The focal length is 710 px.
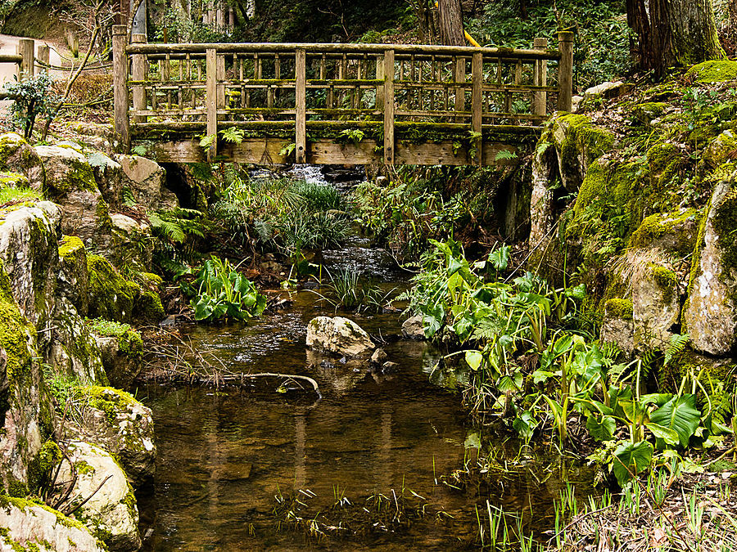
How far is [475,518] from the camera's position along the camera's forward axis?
4.72 m

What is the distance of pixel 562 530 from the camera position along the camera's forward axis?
4.27 meters

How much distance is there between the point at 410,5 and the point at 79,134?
432 inches

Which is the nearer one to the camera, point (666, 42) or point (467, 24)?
point (666, 42)

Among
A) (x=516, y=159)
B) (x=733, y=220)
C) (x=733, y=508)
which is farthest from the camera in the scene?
(x=516, y=159)

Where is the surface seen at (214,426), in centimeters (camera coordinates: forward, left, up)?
(616, 135, -131)

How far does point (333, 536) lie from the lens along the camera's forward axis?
4.46 metres

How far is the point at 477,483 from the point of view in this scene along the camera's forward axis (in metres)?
5.17

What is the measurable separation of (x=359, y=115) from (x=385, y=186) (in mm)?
4861

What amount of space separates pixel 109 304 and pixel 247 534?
3.69 meters

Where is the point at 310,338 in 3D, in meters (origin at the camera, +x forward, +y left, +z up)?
(8.36, 0.68, -0.74)

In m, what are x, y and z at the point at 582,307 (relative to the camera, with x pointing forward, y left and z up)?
(6.76, -2.05, -0.30)

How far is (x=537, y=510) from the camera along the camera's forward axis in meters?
4.74

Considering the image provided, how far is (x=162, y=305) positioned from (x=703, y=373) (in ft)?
21.5

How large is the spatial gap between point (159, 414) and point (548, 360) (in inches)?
136

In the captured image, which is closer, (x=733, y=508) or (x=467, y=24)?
(x=733, y=508)

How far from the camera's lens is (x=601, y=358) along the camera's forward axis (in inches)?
208

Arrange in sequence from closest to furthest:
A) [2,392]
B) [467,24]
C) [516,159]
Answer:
[2,392], [516,159], [467,24]

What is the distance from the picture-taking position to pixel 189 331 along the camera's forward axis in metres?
8.86

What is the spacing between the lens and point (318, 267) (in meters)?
11.6

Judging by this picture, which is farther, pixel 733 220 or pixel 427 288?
pixel 427 288

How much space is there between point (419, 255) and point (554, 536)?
7.64 metres

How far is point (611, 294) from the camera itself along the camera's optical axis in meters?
6.02
